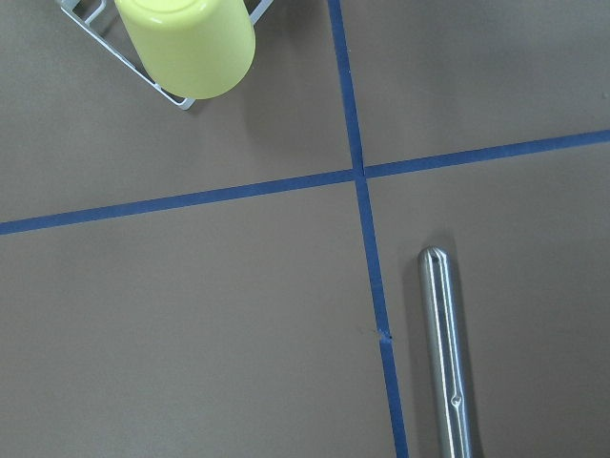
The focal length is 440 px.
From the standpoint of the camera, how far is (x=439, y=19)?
0.364 metres

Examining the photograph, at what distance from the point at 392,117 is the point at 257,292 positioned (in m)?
0.182

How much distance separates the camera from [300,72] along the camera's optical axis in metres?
0.368

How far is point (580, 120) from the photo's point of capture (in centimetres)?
36.0

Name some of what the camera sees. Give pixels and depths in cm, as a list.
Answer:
- steel rod [446, 363]: 35.9 cm
- yellow cup [190, 43]: 24.6 cm

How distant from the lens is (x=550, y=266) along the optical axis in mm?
360

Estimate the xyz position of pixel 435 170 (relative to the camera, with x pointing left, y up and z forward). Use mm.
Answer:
(-106, 50, 364)

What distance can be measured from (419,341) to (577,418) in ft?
0.467

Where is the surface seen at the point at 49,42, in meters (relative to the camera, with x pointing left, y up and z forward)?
(0.218, 0.161, 0.375)

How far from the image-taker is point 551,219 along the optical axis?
36.1 cm

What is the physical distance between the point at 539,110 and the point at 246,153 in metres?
0.243

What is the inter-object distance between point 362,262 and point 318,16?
0.207 meters

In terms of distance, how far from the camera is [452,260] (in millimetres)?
362

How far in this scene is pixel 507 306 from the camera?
0.361m

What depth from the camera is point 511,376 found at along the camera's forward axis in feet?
1.182
